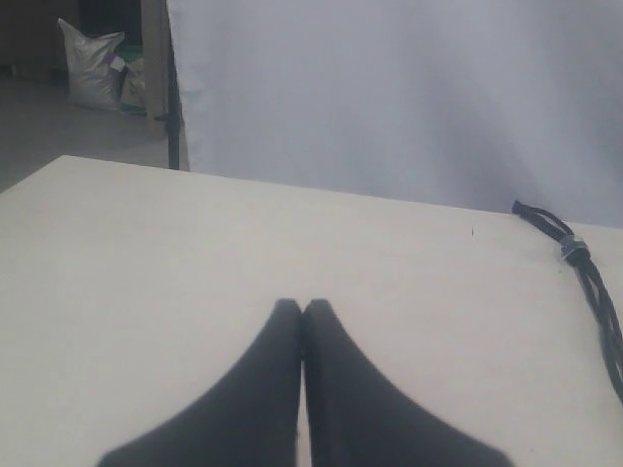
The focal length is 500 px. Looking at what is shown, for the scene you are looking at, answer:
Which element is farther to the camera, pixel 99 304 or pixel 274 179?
pixel 274 179

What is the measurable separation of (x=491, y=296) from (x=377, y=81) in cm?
56.0

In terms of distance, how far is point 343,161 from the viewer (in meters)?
1.022

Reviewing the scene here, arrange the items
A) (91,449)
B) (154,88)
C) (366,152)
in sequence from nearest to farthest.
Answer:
1. (91,449)
2. (366,152)
3. (154,88)

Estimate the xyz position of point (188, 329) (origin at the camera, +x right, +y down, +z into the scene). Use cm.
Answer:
(-10.3, 8.1, 42.5)

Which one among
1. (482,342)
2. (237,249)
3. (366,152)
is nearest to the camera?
(482,342)

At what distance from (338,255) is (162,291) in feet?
0.649

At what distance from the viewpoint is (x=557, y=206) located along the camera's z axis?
1.026 metres

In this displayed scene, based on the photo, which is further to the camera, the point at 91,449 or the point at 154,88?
the point at 154,88

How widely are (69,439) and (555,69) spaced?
976mm

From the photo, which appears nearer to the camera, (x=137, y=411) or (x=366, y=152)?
(x=137, y=411)

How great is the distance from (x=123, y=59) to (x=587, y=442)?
3.659 metres

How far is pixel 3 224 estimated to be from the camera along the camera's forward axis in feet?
1.777

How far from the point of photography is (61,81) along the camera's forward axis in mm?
3714

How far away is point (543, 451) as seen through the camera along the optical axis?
357 mm

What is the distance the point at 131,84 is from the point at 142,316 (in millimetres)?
3424

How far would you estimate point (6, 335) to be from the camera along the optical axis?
15.49 inches

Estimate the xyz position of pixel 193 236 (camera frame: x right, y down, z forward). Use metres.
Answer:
(-0.134, 0.003, 0.567)

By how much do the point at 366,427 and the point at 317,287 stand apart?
0.442 metres

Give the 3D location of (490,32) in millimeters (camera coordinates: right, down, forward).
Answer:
(332, -371, 919)

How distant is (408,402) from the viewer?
0.072m

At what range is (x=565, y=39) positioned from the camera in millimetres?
922

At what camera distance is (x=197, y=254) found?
0.533 m
